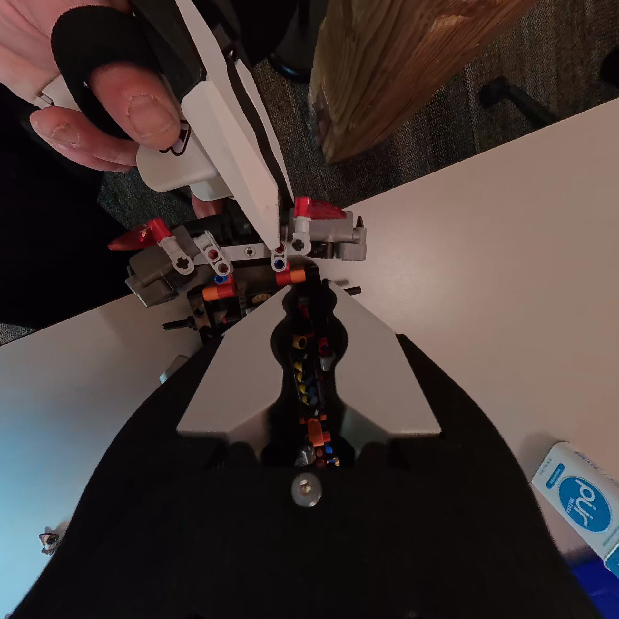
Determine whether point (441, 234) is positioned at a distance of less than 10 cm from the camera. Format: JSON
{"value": false}
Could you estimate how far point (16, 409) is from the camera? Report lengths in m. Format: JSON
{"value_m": 0.179}
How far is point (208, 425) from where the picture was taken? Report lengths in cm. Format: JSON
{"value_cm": 6.4}
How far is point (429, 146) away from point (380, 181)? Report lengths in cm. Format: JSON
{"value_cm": 18.2}
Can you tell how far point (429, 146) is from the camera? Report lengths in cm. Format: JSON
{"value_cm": 82.9}
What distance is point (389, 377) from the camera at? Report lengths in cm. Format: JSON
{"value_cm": 7.8}
